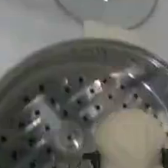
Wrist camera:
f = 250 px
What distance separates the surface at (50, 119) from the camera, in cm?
32.9 cm.

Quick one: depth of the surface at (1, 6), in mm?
520 mm.

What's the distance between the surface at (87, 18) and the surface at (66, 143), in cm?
31.5 cm.

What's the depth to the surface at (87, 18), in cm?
55.1 cm.

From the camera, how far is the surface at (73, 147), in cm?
32.5 cm.

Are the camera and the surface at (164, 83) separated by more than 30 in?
No.

